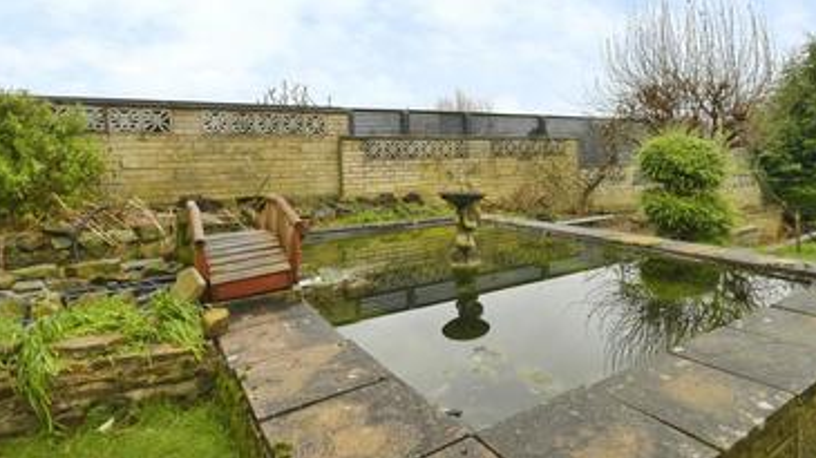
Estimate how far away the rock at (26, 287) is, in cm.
369.9
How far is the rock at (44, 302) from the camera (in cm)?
282.8
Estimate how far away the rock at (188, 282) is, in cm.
305.3
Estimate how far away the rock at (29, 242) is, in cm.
491.0
